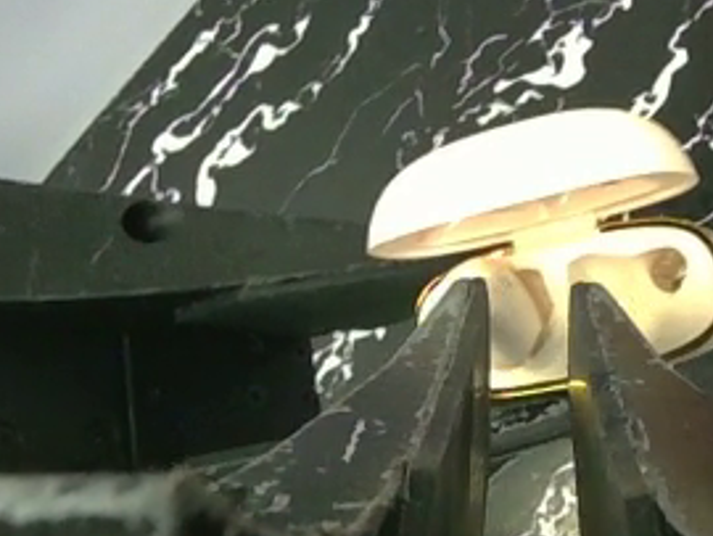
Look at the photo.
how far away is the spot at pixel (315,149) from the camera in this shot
around 58.5 cm

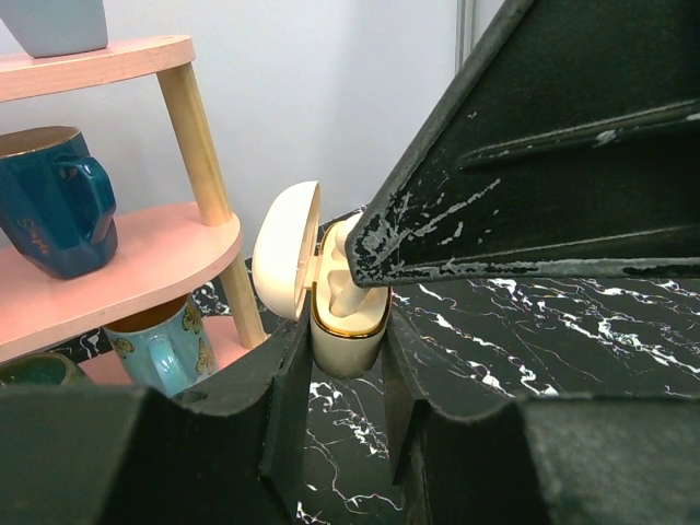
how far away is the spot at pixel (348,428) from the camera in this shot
around 44.1 cm

